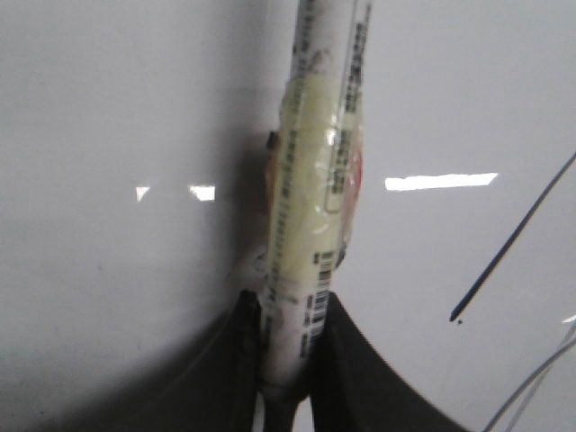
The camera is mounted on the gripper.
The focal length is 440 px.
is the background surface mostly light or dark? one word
Light
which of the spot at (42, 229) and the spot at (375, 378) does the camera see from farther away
spot at (42, 229)
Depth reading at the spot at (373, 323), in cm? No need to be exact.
13
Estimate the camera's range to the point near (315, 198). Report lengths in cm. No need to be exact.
8
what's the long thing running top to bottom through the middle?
pale stick with dark marks
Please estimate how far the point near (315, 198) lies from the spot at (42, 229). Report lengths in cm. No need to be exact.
6
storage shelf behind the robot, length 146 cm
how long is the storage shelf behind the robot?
The storage shelf is 146 cm long.
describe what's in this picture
A blurry close-up of a pale, dark-marked stick-like object in front of a shiny light grey surface, with dark shapes at the bottom and thin dark lines at the right.
